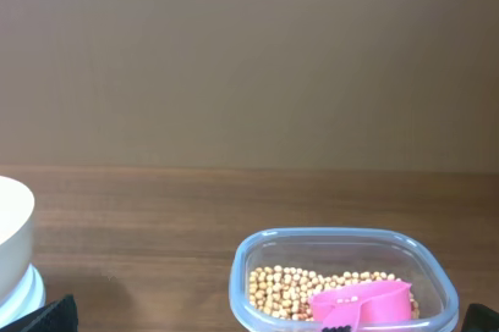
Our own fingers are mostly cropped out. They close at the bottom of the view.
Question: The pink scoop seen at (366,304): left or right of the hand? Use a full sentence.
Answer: The pink scoop seen at (366,304) lies to the gripper's right.

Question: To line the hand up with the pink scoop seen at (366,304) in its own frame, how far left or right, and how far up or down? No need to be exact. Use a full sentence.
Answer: The sideways and vertical offset from the gripper's axis to the pink scoop seen at (366,304) is 0.06 metres to the right and 0.12 metres down.

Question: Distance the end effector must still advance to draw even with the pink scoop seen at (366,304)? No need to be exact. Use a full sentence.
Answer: The axial distance from the jaws to the pink scoop seen at (366,304) is 0.13 metres.

